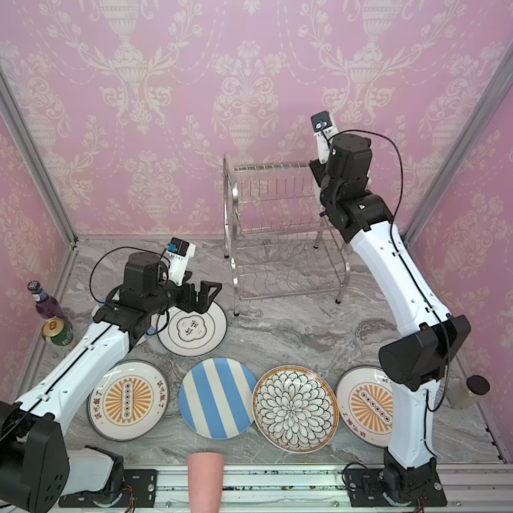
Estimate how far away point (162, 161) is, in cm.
104.3
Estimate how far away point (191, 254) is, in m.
0.728
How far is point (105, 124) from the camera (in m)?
0.950
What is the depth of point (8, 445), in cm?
44.8
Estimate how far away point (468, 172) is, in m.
1.012
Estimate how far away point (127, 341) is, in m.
0.582
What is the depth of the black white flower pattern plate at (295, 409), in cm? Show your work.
Real span ≈ 20.3 cm
Endpoints: (295, 365), (295, 453)
Span in pixels = 453 − 365 = 88 px
Focal length ≈ 350 px
Distance = focal length × real span ÷ span in pixels = 350 × 20.3 ÷ 88 = 80.7 cm
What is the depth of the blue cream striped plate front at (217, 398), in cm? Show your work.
Real span ≈ 19.7 cm
Endpoints: (217, 358), (217, 439)
Span in pixels = 439 − 358 = 81 px
Distance = focal length × real span ÷ span in pixels = 350 × 19.7 ÷ 81 = 85.1 cm
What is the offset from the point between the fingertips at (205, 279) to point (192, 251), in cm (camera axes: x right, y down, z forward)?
-2.3, -6.2, -8.6
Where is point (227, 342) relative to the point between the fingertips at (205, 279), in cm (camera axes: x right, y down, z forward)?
5.3, 17.7, 16.2
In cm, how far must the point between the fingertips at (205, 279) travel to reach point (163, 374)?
28.5
